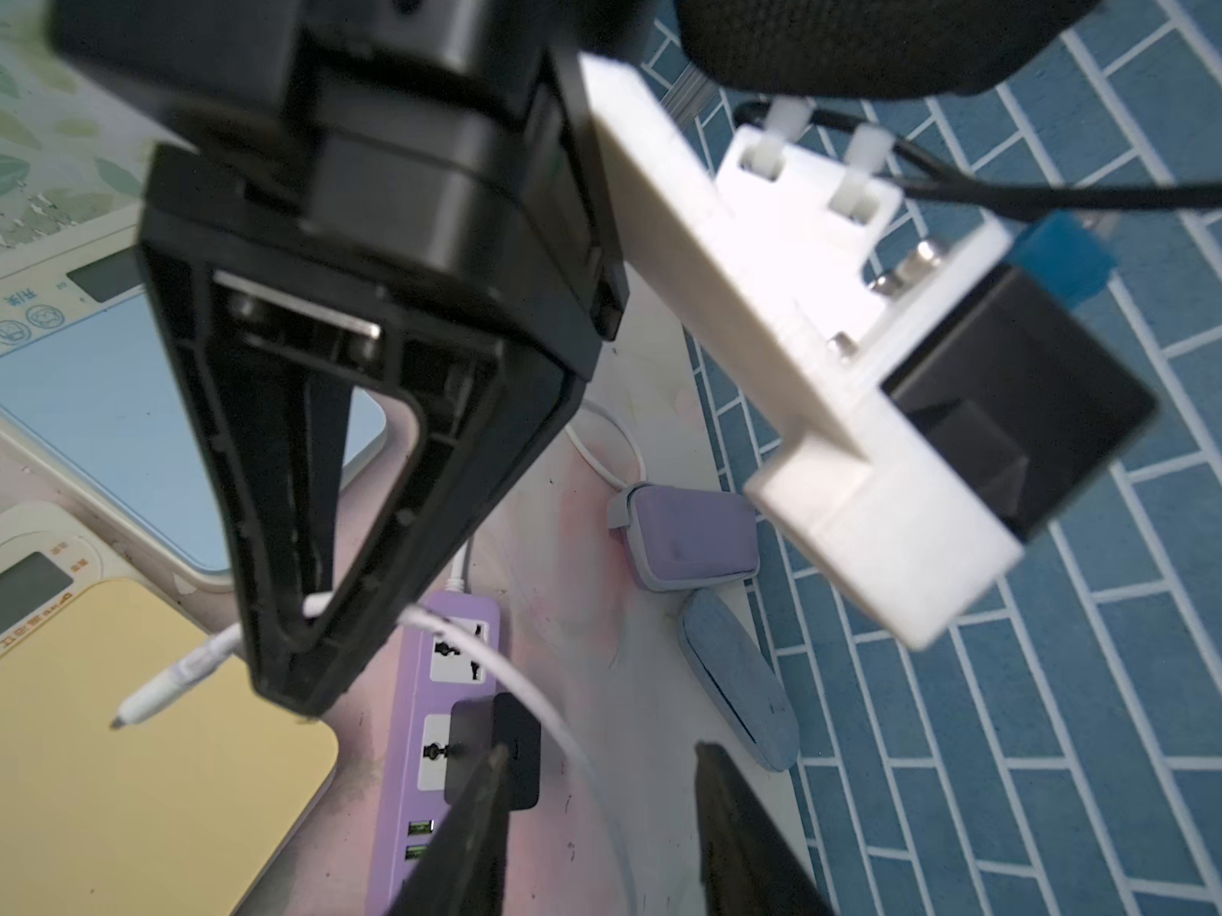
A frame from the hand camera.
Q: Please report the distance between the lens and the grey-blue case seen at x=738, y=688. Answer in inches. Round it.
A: 17
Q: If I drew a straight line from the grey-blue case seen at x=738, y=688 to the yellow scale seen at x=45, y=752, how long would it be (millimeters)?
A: 417
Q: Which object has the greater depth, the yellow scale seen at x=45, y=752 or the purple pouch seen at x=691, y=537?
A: purple pouch
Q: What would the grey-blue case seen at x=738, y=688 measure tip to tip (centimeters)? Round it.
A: 16
